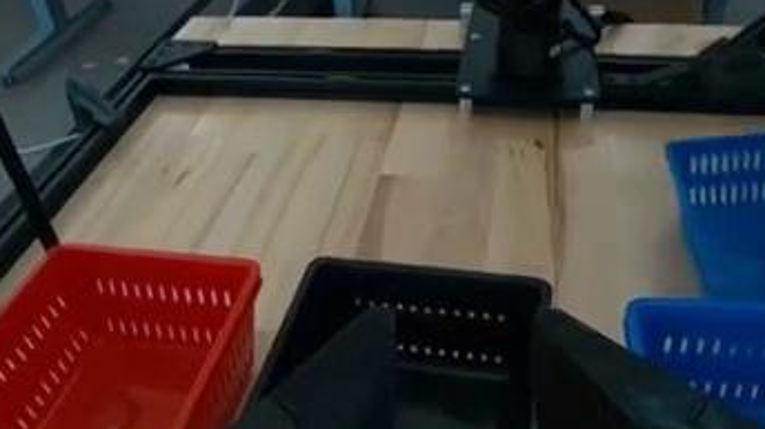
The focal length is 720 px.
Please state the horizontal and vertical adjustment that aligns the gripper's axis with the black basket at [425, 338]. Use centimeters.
Left by 0.2 centimeters / down by 12.2 centimeters.
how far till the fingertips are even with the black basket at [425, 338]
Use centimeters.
Approximately 22.3 centimeters.
